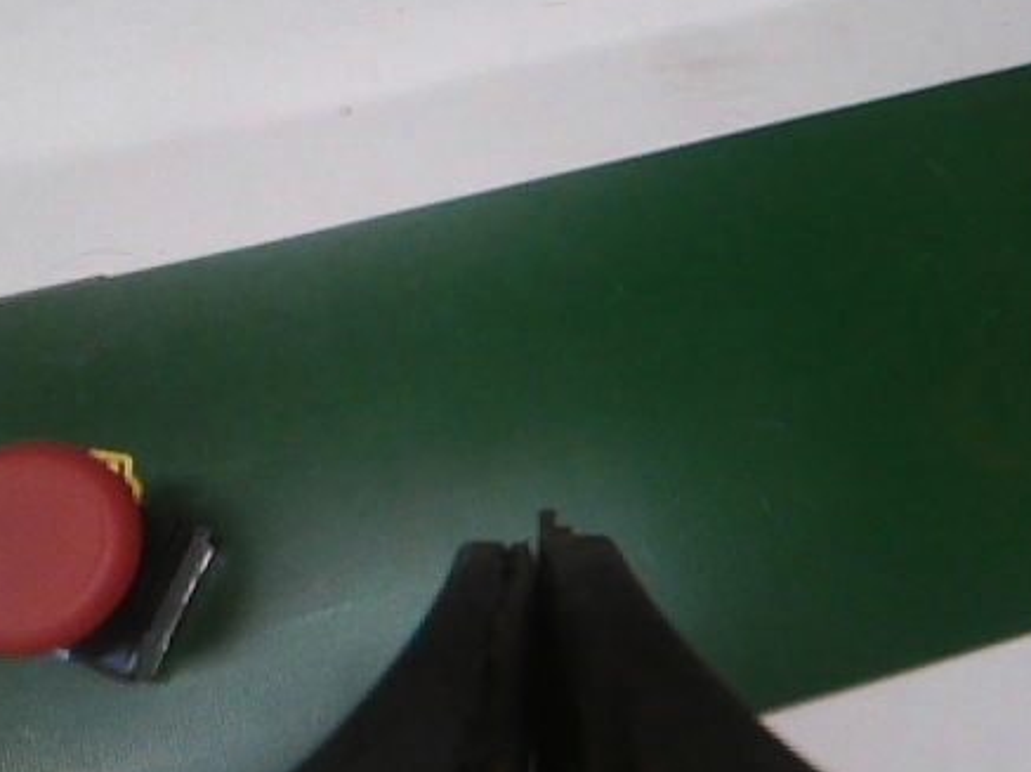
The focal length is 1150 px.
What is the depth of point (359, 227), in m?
0.300
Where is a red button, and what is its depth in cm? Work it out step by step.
Pixel: (27, 534)
Opposite edges: (25, 442), (25, 652)
Size in the image = 652 - 442 = 210 px
Actual size ≈ 3.8 cm
Depth = focal length × actual size / size in the image = 1150 × 3.8 / 210 = 20.8 cm
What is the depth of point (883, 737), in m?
0.339
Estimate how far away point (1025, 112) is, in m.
0.322
